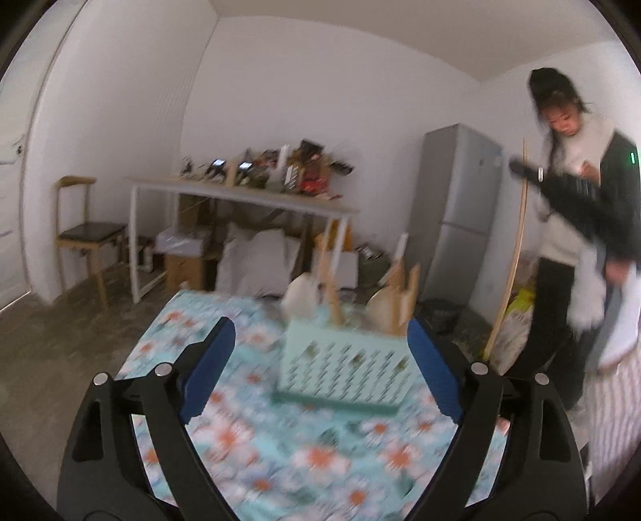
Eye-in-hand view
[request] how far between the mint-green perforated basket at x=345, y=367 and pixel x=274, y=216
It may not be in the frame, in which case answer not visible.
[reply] My estimate is 6.0 ft.
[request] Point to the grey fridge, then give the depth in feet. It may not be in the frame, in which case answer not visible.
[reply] x=461, y=209, 6.0 ft
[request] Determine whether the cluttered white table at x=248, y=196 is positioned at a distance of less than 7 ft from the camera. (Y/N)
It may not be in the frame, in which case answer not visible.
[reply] Y
